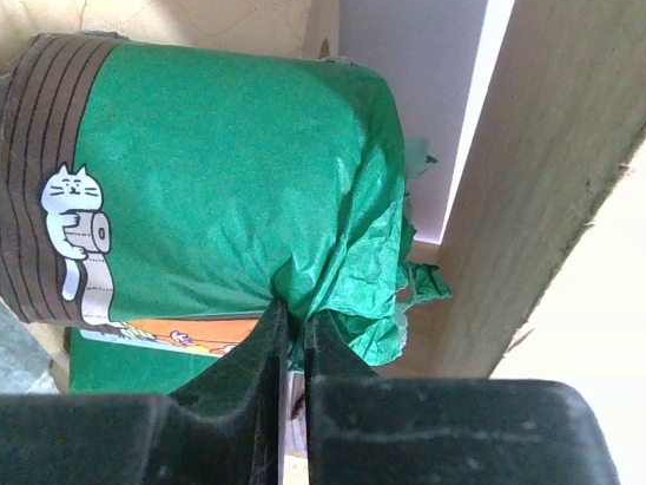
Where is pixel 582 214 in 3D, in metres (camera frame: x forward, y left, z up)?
(0.105, -0.059, 0.006)

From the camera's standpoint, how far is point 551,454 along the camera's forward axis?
31 mm

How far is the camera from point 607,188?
0.096 meters

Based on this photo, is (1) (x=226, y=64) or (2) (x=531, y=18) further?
(2) (x=531, y=18)

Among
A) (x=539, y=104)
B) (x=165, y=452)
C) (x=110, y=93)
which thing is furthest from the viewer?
(x=539, y=104)

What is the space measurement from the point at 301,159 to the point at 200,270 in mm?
46

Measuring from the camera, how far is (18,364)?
29.9 cm

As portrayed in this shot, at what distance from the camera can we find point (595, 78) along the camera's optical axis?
113mm

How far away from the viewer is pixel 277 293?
0.454ft

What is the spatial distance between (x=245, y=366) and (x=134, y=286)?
0.079 m

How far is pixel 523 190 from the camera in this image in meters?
0.162

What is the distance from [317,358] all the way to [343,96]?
0.270 ft

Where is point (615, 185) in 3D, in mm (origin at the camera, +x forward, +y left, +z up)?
(95, -60, 12)

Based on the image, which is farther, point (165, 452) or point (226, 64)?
point (226, 64)

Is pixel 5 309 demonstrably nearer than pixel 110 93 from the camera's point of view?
No

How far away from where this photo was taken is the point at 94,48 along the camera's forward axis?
144 millimetres

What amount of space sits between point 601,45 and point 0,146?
0.558 feet

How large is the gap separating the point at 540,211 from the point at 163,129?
4.54 inches

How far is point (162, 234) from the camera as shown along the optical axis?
0.465ft

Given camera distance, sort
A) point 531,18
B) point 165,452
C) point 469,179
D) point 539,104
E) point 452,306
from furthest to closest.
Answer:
point 469,179, point 452,306, point 531,18, point 539,104, point 165,452

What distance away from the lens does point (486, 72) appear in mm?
304

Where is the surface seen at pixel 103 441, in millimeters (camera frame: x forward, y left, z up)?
(31, 15, -14)

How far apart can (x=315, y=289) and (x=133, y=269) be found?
6.1 cm
